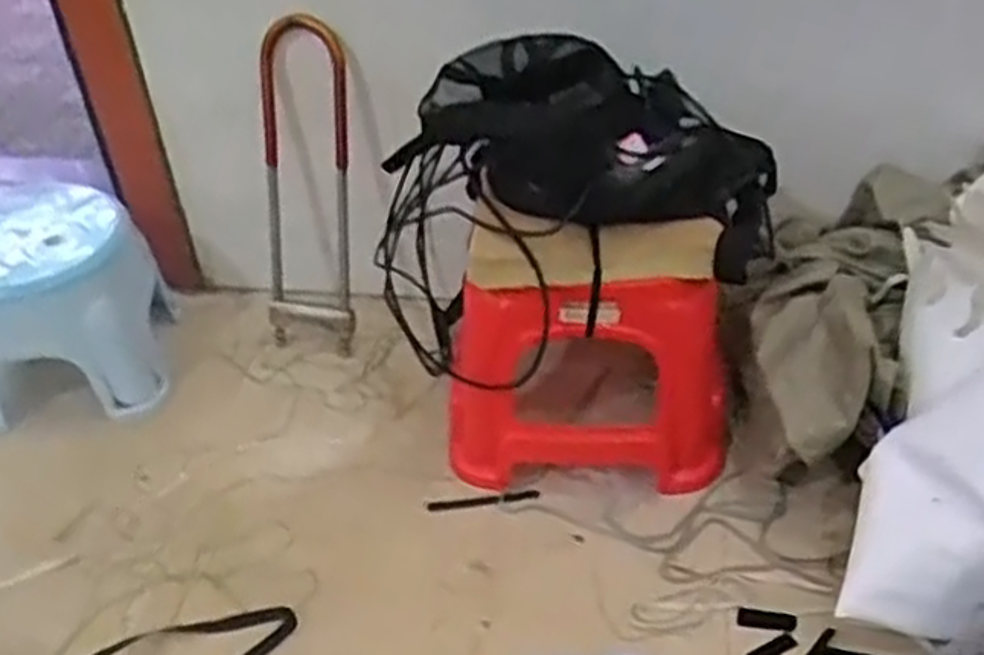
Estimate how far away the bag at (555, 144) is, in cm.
104.5
